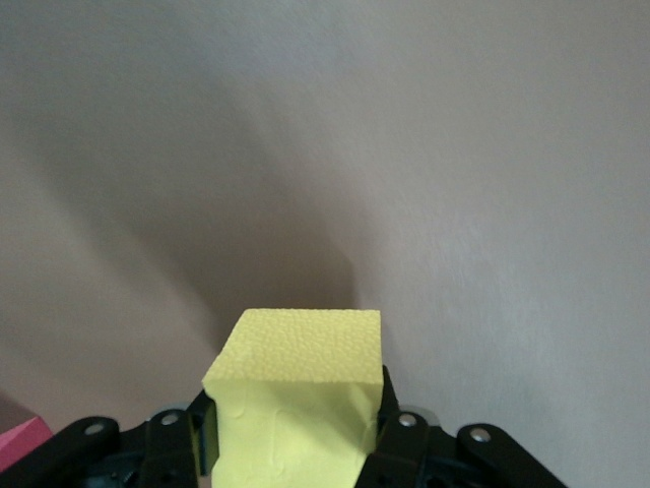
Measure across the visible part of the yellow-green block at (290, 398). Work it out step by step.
True size ~ 5.2 cm
Edge pixels: (213, 398), (380, 398)
Size in the image = 380 - 213 = 167 px
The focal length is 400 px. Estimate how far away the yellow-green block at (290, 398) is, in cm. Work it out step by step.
Depth = focal length * true size / size in the image = 400 * 5.2 / 167 = 12.5 cm
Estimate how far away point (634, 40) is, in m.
0.164
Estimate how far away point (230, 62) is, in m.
0.175
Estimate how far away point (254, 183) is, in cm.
18.7
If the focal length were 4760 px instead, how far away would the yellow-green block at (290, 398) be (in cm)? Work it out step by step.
Depth = focal length * true size / size in the image = 4760 * 5.2 / 167 = 148.2 cm
